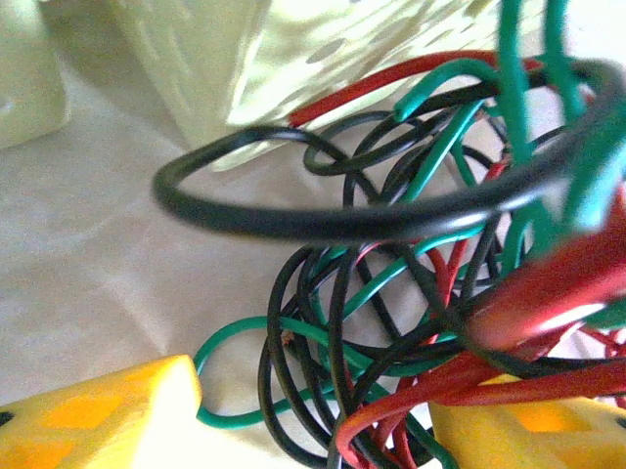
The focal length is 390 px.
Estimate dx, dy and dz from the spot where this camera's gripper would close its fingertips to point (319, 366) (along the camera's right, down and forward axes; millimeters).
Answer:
(2, -1, 4)

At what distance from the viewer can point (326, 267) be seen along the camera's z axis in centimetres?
10.3

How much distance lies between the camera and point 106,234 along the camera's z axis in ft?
0.32

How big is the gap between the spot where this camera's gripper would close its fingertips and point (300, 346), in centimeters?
0.8

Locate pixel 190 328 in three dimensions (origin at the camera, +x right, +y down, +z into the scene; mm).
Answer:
(-30, 23, 99)

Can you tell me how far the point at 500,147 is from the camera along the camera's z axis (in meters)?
0.15

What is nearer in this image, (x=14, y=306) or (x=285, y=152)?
(x=14, y=306)

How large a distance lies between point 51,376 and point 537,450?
98 millimetres

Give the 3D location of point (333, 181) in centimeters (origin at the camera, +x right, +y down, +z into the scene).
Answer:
(0.8, -1.8, 12.1)

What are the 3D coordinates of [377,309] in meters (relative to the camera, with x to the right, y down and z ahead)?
(0.021, 0.022, 0.116)

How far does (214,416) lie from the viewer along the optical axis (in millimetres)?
96

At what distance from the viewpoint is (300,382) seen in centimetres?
10.4

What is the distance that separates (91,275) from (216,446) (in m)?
0.05

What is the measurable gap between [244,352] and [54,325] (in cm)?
4.5

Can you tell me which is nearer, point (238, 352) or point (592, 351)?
point (238, 352)

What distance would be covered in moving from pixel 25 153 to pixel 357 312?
9.7cm

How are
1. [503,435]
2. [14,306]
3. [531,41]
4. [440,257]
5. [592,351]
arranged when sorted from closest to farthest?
[503,435] < [14,306] < [440,257] < [592,351] < [531,41]

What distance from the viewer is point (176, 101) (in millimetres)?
96

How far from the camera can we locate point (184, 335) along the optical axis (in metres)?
0.10

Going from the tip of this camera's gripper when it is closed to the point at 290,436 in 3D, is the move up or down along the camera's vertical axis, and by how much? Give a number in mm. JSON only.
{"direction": "down", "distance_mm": 18}

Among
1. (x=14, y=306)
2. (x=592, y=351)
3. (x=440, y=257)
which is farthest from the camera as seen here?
(x=592, y=351)

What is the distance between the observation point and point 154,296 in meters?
0.10

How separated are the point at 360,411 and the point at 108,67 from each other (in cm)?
10.8

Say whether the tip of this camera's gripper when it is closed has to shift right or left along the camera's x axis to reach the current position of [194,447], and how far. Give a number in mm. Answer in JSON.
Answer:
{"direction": "left", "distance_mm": 28}

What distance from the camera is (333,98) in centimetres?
8.6

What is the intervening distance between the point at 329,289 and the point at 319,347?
18 mm

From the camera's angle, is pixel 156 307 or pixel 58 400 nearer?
pixel 58 400
